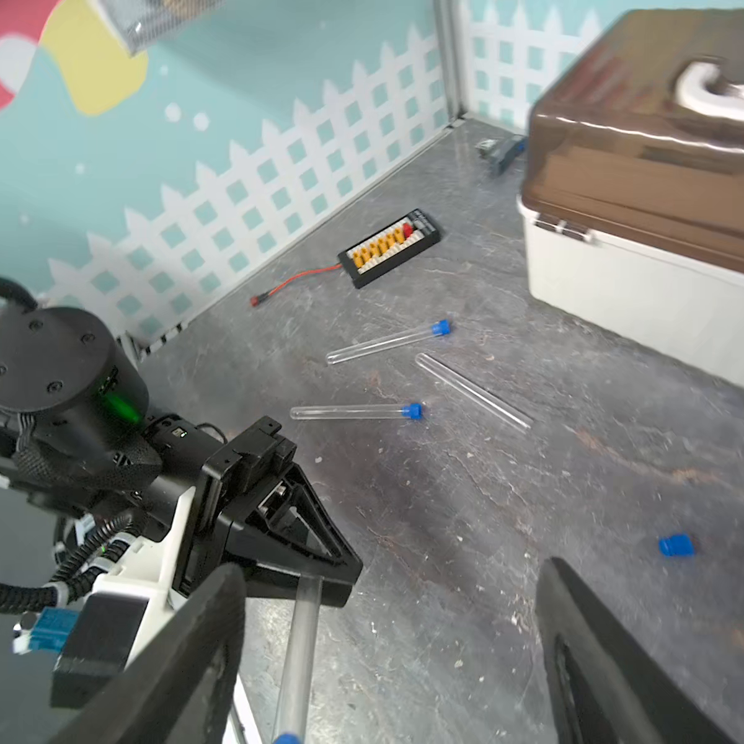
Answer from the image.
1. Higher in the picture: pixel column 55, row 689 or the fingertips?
the fingertips
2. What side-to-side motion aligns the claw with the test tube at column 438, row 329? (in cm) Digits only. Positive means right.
+6.1
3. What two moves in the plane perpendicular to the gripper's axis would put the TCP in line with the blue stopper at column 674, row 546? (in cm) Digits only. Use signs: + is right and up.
[+22.7, -18.3]
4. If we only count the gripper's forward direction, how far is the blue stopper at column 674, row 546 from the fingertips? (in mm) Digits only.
174
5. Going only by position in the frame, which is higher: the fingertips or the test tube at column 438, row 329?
the test tube at column 438, row 329
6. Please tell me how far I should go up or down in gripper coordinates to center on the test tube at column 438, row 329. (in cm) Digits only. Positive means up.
-11.0
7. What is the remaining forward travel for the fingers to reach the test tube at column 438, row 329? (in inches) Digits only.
16.4
